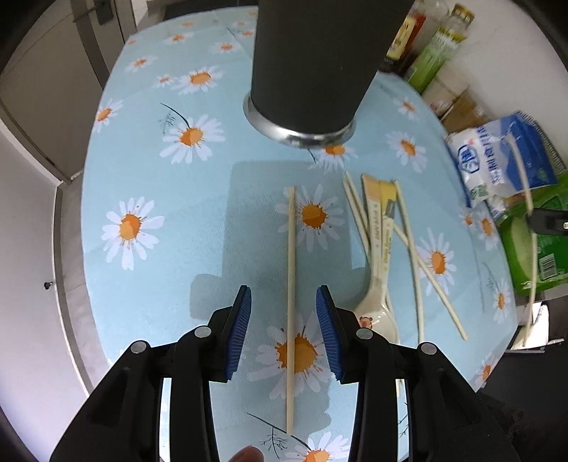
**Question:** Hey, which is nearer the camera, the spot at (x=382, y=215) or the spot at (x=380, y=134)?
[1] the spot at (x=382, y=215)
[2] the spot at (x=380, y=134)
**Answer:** 1

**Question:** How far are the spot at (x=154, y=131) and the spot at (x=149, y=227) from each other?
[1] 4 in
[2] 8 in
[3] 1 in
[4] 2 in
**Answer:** 1

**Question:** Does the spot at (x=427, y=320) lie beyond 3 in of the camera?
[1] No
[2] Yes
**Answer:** 2

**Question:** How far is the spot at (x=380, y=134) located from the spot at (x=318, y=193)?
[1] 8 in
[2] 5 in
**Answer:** 2

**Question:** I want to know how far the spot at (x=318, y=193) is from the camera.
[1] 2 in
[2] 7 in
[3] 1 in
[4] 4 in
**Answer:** 2

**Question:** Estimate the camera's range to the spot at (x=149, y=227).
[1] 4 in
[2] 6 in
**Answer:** 2

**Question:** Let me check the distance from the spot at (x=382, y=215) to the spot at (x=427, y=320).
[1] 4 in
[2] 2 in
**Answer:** 1

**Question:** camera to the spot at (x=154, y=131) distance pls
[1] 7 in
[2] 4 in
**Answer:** 1

